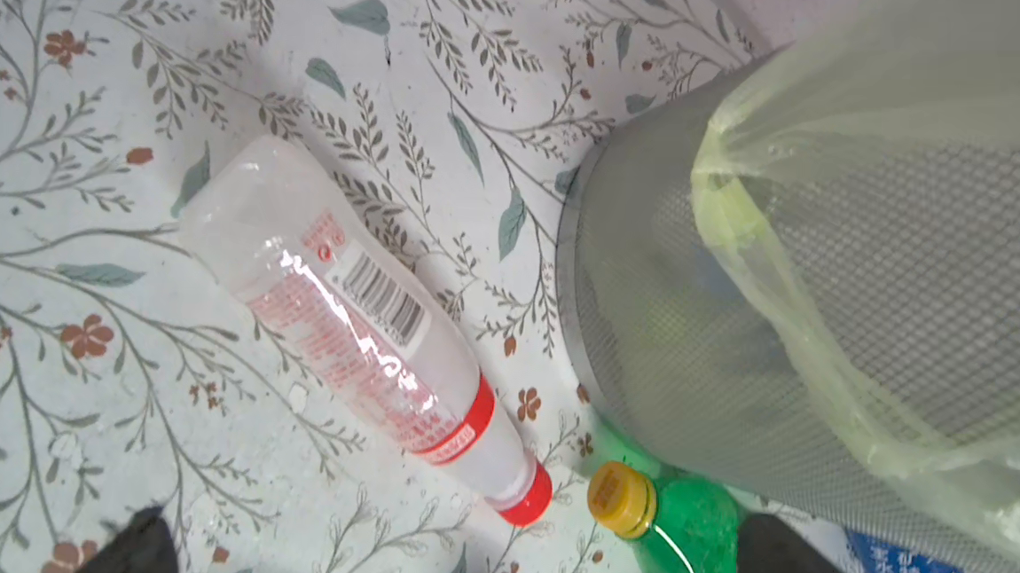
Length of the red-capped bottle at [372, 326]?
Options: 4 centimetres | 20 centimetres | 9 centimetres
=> 20 centimetres
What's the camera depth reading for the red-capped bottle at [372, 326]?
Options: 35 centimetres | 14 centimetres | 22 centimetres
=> 22 centimetres
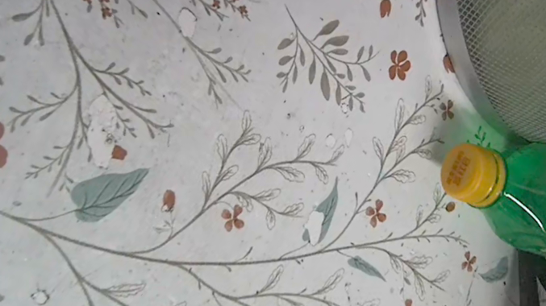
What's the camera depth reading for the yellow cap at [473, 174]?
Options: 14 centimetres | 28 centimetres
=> 28 centimetres
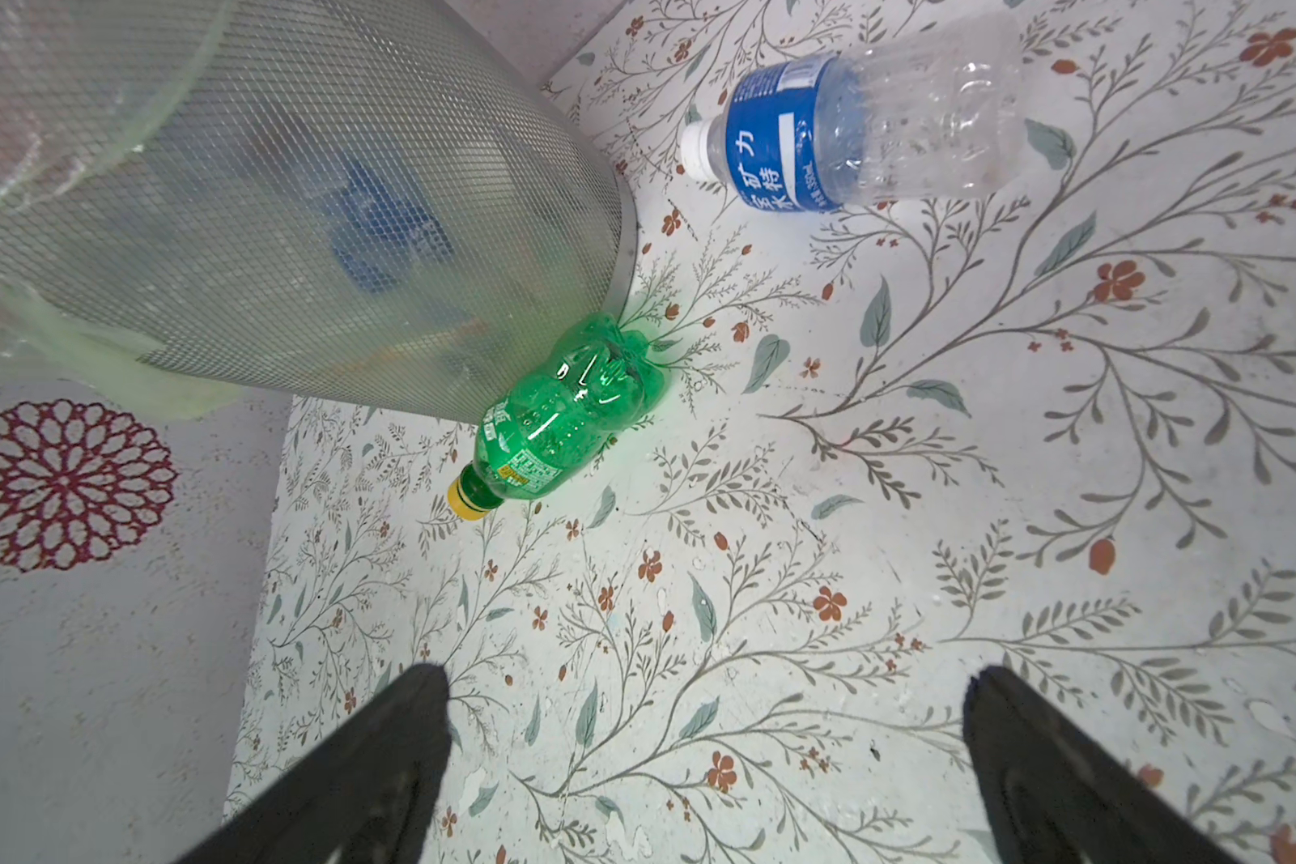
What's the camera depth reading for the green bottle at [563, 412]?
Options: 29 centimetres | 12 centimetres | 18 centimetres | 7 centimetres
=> 29 centimetres
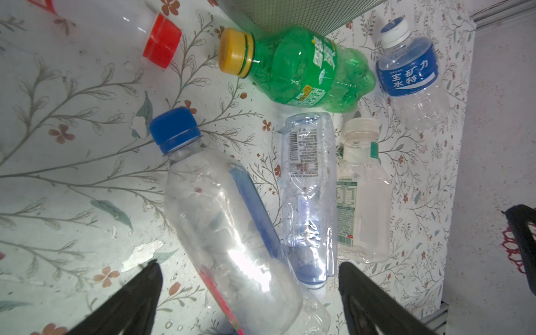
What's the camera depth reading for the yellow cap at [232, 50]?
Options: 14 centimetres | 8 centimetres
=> 14 centimetres
